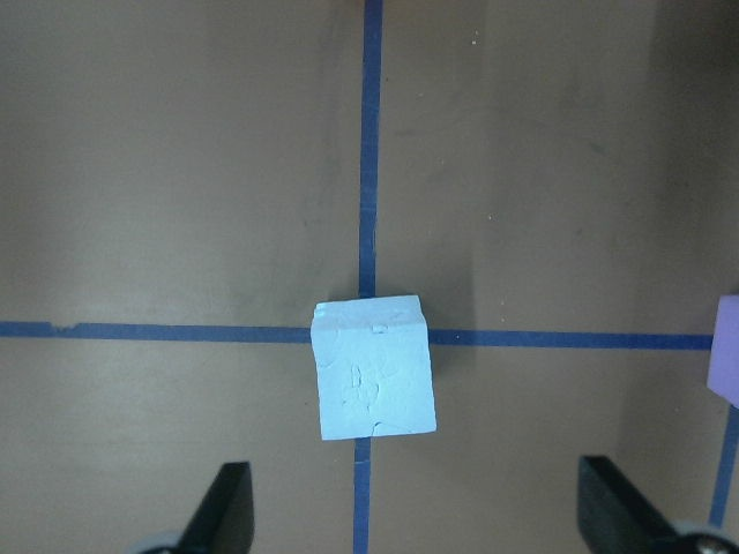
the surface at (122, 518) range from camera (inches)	13.6
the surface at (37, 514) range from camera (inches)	13.5
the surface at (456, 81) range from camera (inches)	11.6
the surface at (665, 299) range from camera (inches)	12.7
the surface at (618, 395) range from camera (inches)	13.2
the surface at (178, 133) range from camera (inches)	11.7
